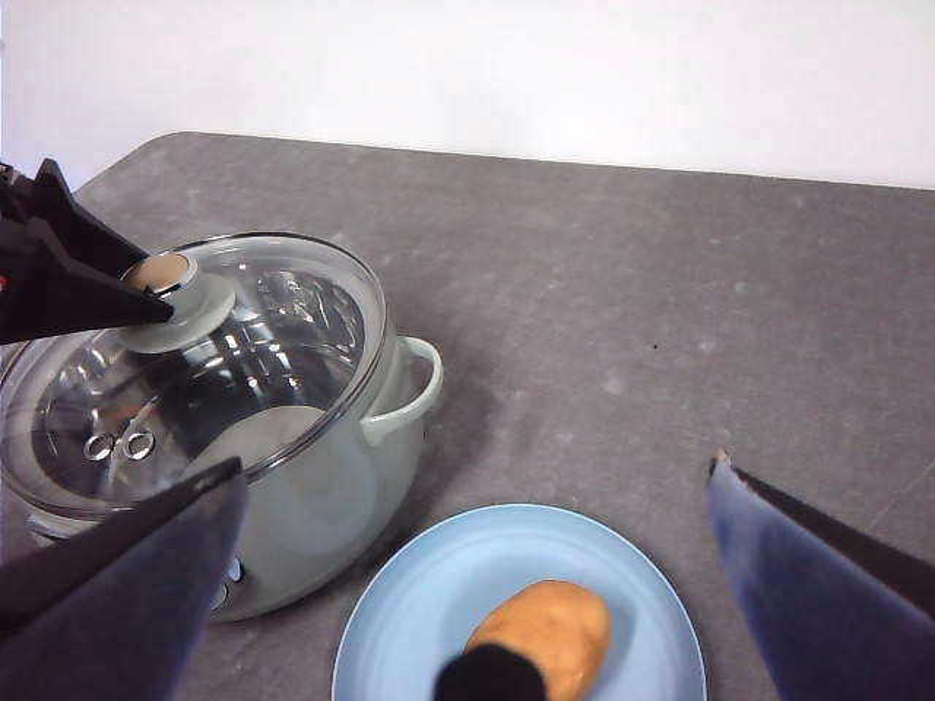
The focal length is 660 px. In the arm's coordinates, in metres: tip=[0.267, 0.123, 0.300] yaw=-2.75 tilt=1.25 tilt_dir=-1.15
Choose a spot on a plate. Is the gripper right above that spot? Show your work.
Plate: at (422, 614)
Where the gripper would land: below the image
Offset right in the image ≈ -0.055 m
Offset up in the image ≈ 0.120 m
Image right, in the arm's axes = (cos(yaw), sin(yaw)) = (cos(-2.75), sin(-2.75)) = (-0.924, -0.382)
Image up, in the arm's axes = (-sin(yaw), cos(yaw)) = (0.382, -0.924)
Move = offset right × image right + offset up × image up = -0.055 × (-0.924, -0.382) + 0.120 × (0.382, -0.924) = (0.097, -0.090) m
Goal = tip + move = (0.267, 0.123) + (0.097, -0.090) = (0.364, 0.033) m
Distance to move = √(0.097² + (-0.090)²) = 0.132 m
Lined up (within 0.02 m)? 0.132 ≥ 0.02, so no
